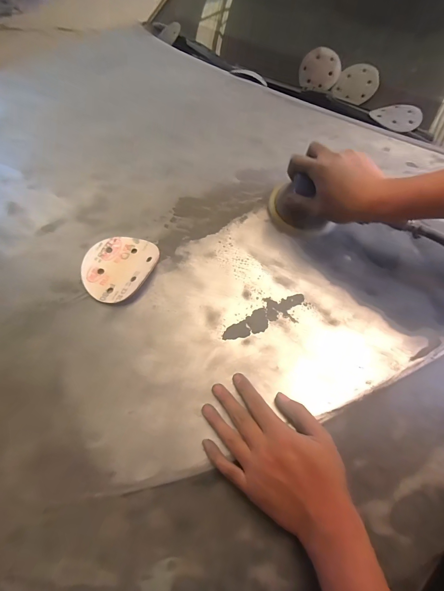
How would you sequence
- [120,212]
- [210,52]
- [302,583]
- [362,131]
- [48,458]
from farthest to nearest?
[210,52], [362,131], [120,212], [48,458], [302,583]

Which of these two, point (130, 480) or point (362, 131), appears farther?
point (362, 131)

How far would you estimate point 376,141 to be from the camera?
0.652 m

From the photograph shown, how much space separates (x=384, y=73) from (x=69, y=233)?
2.992 ft

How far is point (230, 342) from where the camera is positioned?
1.349 ft

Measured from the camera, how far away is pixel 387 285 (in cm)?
44.9

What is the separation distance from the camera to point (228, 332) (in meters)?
0.418

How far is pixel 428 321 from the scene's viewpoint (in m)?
0.410

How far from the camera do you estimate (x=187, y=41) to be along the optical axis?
104.6 centimetres

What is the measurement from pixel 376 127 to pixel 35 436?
0.887m

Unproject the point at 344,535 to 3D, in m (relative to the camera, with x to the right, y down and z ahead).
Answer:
(0.116, 0.229, 0.281)

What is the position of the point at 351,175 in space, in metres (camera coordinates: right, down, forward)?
(0.173, -0.160, 0.394)

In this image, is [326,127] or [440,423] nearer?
[440,423]

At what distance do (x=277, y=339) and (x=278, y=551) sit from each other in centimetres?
23.5

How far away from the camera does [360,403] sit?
358 mm

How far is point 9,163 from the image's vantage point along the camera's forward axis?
628 mm

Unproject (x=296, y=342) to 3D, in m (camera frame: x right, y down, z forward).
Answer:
(0.102, 0.065, 0.406)

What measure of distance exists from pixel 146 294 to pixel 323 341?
264mm

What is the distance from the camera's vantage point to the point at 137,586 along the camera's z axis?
318 millimetres

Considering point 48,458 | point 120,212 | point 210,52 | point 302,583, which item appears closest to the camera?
point 302,583

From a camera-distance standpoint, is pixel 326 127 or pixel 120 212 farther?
pixel 326 127

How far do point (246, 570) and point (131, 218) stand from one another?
20.26 inches

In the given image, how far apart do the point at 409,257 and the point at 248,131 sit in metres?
0.441
